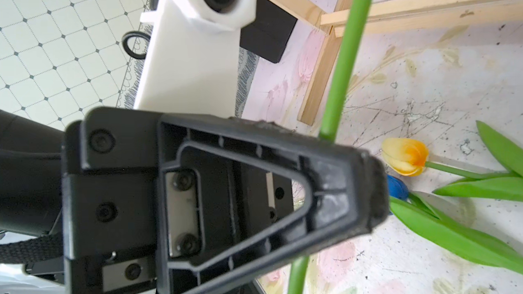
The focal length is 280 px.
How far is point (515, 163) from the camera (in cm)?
19.8
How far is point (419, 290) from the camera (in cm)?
24.4
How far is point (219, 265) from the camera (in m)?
0.089
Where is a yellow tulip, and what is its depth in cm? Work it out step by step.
Pixel: (403, 153)
Endpoints: (403, 175), (405, 138)
Span in the image = √((405 − 403)² + (175 − 138)²) = 37 px
Actual span ≈ 3.2 cm
Depth = focal length × actual span / span in the image = 280 × 3.2 / 37 = 24.2 cm
